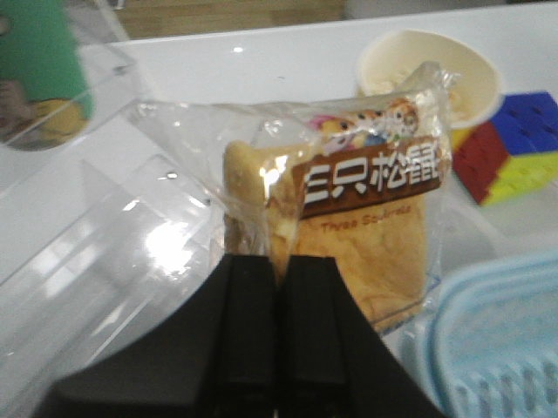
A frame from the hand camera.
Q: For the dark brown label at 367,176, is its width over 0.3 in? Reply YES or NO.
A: YES.
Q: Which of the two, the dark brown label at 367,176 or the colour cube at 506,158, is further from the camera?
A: colour cube
